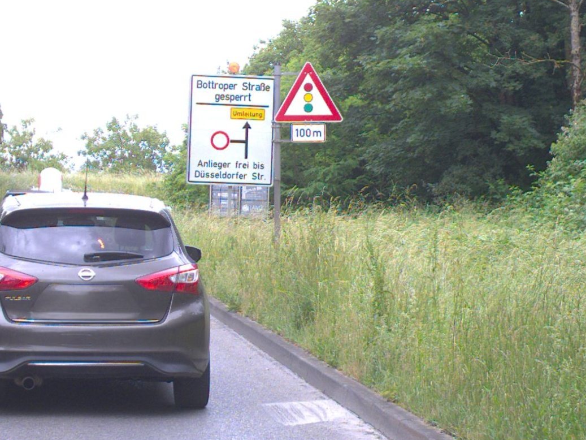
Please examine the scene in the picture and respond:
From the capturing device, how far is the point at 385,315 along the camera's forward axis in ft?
47.3

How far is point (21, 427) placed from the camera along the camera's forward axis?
41.0ft

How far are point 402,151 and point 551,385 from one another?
3435 centimetres

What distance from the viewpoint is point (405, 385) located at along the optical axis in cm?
1312

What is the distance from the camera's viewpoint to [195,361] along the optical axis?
42.6 feet

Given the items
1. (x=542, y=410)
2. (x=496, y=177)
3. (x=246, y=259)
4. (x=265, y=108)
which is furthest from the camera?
(x=496, y=177)

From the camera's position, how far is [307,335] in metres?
18.0

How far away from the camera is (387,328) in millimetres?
14517

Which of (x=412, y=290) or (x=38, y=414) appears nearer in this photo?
(x=38, y=414)

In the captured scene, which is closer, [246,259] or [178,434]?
[178,434]

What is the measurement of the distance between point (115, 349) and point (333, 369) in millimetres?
3195

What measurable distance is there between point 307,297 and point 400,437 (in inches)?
249

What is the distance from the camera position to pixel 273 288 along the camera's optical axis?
71.4 ft

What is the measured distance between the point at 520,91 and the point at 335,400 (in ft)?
105

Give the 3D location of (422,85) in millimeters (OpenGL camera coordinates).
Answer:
(2864, 2965, -42854)

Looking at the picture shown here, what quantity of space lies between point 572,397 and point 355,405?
187 inches

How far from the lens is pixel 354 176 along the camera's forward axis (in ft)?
154

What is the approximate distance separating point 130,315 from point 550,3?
102 feet

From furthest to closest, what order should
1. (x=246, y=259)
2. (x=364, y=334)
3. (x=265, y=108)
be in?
(x=265, y=108) → (x=246, y=259) → (x=364, y=334)

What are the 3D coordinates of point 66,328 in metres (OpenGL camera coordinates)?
(-1.52, -0.72, -12.92)

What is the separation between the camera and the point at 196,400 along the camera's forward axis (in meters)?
13.4

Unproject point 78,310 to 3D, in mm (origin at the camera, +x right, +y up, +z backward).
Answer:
(-1430, -601, -12876)

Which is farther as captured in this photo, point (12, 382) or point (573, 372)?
point (12, 382)
